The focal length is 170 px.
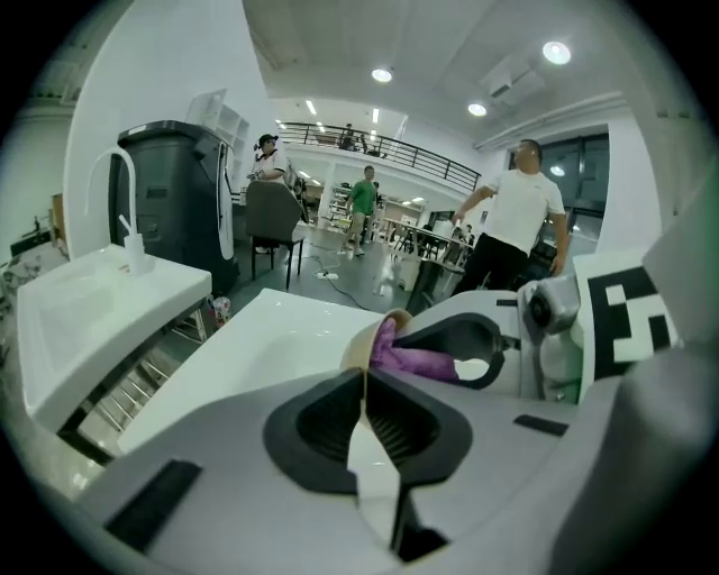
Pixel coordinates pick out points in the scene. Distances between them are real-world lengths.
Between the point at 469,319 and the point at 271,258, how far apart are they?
175.5 centimetres

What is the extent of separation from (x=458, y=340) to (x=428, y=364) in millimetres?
33

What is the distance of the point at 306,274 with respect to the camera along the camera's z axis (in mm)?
1697

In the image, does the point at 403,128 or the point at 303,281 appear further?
the point at 403,128

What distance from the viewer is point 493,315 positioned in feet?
0.312

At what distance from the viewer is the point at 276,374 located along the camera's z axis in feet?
0.711

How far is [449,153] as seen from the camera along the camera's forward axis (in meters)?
4.090

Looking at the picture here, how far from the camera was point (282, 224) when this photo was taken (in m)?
1.066

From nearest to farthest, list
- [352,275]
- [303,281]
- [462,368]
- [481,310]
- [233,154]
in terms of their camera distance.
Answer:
[481,310] → [462,368] → [233,154] → [303,281] → [352,275]

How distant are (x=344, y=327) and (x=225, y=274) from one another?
3.574 ft

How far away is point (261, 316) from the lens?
0.304 meters

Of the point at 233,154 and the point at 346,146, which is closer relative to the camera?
the point at 233,154

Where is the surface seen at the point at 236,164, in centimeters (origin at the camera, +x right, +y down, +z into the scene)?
(-177.5, -172.0, 179.5)

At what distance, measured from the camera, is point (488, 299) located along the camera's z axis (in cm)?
10.6

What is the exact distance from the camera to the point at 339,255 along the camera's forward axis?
2.583 m

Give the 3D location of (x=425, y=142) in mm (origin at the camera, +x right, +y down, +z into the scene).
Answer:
(1927, -4276, 4011)

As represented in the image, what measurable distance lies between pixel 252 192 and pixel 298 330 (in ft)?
3.659
